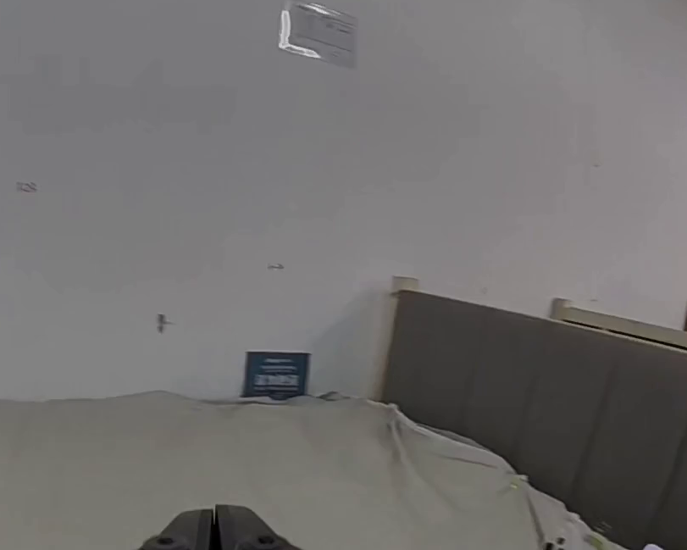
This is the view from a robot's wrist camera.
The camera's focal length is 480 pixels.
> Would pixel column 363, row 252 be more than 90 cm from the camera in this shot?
Yes.
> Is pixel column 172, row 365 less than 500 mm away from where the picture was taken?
No.
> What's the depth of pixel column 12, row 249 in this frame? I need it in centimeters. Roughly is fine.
The depth is 86 cm.
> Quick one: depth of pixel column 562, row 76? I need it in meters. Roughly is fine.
I'd estimate 1.74 m.
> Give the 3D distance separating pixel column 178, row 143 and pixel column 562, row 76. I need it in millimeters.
approx 1523 mm
